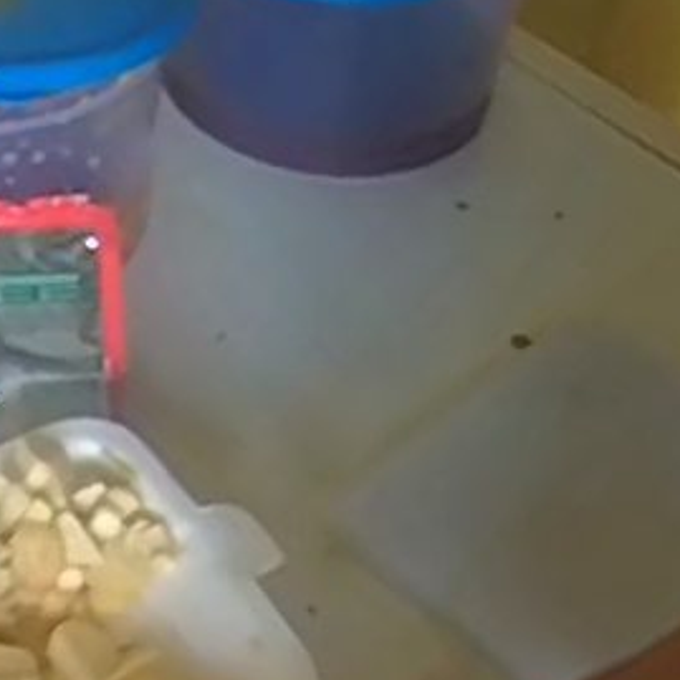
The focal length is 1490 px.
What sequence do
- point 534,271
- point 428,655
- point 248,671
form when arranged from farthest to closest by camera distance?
point 534,271, point 428,655, point 248,671

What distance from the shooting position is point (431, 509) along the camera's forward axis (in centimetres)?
47.6

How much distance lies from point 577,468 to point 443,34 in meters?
0.167

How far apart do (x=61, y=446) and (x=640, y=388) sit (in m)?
0.202

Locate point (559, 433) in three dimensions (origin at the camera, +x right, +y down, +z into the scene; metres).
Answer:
(0.073, 0.031, 0.502)

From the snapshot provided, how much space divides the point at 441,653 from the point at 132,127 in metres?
0.235

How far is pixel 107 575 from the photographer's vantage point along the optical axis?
1.367 feet

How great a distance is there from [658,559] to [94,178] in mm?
216

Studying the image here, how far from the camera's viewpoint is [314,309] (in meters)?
0.540

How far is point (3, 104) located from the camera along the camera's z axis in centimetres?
44.8

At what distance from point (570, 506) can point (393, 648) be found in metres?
0.078

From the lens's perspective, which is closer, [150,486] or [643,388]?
[150,486]

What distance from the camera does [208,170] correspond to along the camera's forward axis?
0.586m

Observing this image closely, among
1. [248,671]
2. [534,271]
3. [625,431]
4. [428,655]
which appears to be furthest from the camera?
[534,271]

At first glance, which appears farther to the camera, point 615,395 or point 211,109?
point 211,109

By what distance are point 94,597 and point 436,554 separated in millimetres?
108

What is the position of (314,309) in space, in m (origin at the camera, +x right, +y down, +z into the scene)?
(-0.009, -0.011, 0.540)

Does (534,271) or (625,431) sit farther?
(534,271)

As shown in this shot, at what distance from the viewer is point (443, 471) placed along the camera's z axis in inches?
19.21

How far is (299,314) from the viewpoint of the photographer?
53.8cm

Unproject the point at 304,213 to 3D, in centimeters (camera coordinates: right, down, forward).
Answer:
(-1.4, -4.9, 57.5)

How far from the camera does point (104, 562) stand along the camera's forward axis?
1.364 ft

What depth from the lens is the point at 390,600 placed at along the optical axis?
1.484ft
